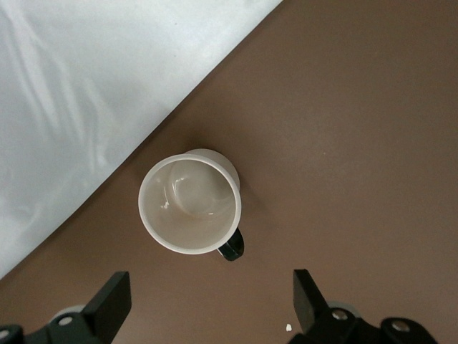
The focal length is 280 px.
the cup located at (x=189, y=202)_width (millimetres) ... 94
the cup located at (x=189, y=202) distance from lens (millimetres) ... 340
